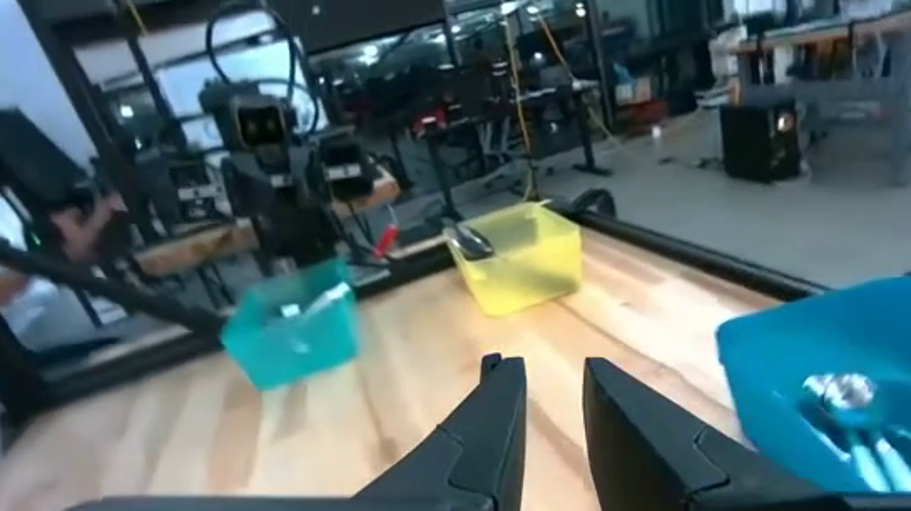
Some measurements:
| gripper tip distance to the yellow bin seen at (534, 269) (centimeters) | 38.7 |
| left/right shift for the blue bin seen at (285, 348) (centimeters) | left by 21.2 |
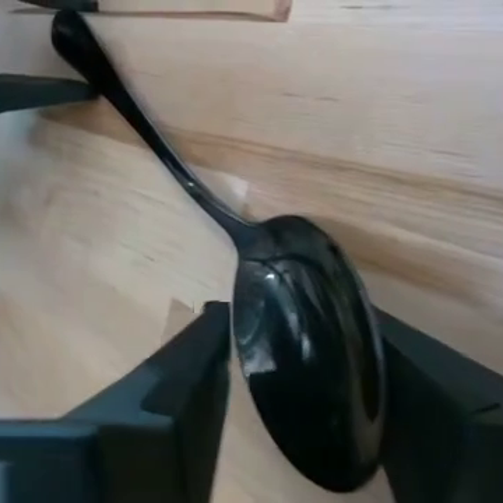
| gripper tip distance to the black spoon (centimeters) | 2.4 |
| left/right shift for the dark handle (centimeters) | left by 8.2 |
